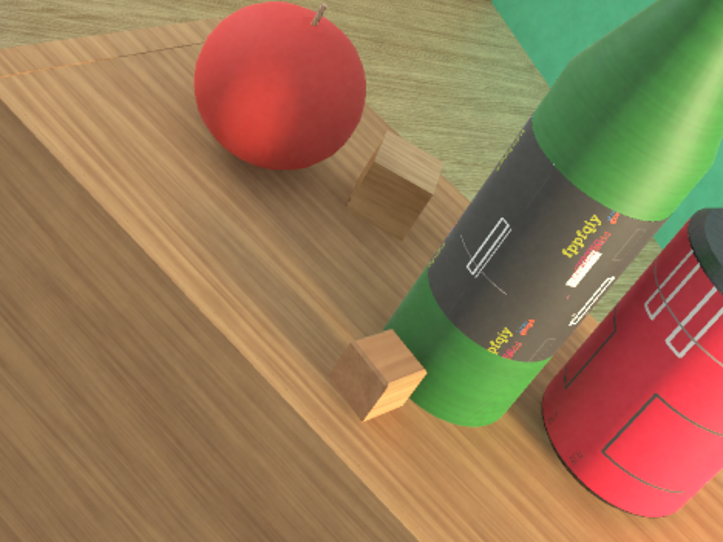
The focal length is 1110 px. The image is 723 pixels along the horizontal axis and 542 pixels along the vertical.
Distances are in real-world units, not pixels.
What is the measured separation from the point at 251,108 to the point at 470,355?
0.435 ft

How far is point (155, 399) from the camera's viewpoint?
0.441 meters

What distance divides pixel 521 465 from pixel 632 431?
46mm

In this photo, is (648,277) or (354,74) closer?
(648,277)

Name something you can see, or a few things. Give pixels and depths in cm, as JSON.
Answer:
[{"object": "cube", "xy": [376, 374], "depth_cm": 39.7}, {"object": "bottle", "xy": [609, 156], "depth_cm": 35.0}, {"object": "block", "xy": [394, 186], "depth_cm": 48.3}, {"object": "can", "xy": [694, 362], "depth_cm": 38.8}]

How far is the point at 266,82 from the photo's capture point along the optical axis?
443mm

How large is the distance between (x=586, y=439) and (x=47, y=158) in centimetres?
23.3

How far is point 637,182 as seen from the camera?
352 mm

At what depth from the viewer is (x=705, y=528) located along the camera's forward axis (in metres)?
0.453

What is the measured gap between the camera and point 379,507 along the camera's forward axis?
15.24 inches

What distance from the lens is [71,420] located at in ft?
1.564

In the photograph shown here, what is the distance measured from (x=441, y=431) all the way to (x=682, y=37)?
17.4 centimetres

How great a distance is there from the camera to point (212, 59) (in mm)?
454

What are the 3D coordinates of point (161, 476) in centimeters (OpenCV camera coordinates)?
(-7.8, 8.1, 45.3)

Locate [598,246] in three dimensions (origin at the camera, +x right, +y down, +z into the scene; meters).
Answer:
(0.080, -0.008, 0.370)

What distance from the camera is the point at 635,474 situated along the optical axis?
0.419 meters
